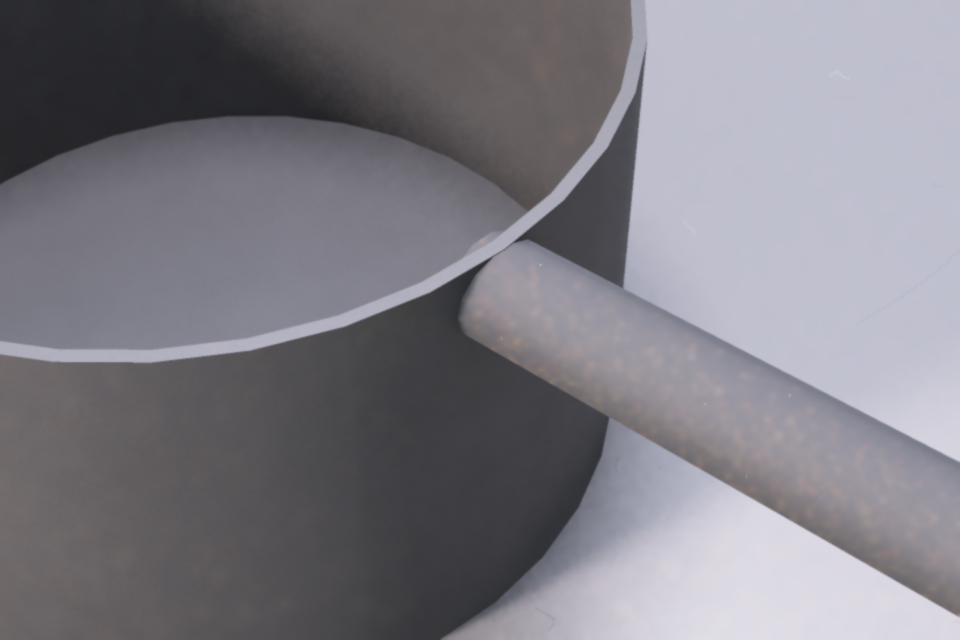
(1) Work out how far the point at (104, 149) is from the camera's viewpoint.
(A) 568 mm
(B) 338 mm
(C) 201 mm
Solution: (A) 568 mm
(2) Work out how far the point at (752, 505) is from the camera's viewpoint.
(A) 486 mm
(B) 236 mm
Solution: (A) 486 mm
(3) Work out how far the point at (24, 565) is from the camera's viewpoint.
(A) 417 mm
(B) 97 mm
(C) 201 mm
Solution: (A) 417 mm
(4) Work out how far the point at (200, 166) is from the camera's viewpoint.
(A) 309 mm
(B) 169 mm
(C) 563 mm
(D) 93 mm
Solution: (C) 563 mm
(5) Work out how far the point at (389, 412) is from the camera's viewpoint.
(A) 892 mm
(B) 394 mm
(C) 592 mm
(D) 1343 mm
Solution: (B) 394 mm
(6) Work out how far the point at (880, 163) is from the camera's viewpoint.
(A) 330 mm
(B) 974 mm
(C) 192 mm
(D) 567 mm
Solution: (D) 567 mm
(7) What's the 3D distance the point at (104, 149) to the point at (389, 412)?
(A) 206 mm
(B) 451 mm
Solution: (A) 206 mm
